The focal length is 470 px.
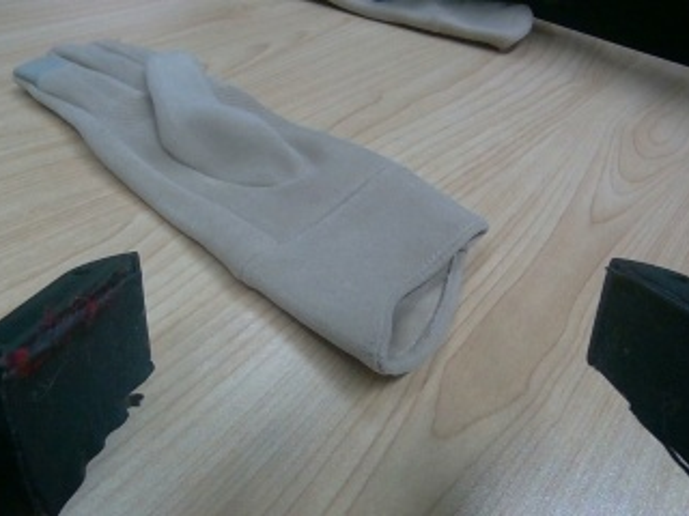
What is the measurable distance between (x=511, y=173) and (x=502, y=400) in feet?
0.407

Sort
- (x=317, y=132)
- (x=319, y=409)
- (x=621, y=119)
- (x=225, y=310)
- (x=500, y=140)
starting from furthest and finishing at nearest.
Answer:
(x=621, y=119) → (x=500, y=140) → (x=317, y=132) → (x=225, y=310) → (x=319, y=409)

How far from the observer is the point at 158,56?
22.9 centimetres

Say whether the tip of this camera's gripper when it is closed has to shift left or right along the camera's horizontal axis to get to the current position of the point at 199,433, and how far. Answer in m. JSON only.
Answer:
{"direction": "left", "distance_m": 0.043}

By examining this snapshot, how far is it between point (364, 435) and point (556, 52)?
0.327 m

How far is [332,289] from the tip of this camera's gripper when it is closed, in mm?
42

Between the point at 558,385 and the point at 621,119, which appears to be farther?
the point at 621,119

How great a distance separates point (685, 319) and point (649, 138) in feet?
0.784

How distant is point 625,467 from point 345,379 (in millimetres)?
79

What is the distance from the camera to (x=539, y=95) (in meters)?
0.289

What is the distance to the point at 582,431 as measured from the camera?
13.4 centimetres

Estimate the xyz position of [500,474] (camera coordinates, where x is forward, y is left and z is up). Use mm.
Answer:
(123, -40, -56)

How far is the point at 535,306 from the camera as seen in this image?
166 mm

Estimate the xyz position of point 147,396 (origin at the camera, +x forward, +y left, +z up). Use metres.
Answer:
(0.126, 0.054, -0.038)

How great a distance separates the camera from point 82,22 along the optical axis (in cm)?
30.1

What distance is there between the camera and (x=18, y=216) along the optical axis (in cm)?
16.9

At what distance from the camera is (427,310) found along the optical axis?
0.158 meters

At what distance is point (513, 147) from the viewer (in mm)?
242

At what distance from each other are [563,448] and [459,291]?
0.189 ft

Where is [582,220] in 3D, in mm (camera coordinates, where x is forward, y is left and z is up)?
(204, -102, 16)

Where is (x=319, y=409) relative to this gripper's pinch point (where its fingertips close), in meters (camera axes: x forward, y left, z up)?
(0.016, 0.012, -0.035)

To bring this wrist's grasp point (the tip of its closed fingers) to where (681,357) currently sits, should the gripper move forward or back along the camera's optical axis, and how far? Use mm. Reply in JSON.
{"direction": "back", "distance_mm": 44}

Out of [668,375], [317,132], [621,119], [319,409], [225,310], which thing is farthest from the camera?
[621,119]

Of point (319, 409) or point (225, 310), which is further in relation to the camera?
point (225, 310)

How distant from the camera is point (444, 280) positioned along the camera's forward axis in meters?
0.168

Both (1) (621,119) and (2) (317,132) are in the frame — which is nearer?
(2) (317,132)

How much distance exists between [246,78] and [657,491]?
0.846ft
